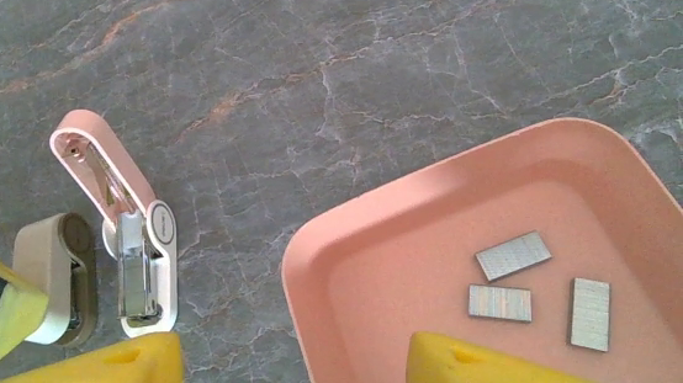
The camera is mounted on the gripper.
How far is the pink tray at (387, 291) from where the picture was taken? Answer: ~20.8 centimetres
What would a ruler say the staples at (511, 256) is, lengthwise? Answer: ~2.6 centimetres
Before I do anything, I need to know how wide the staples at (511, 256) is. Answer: ~1.2 centimetres
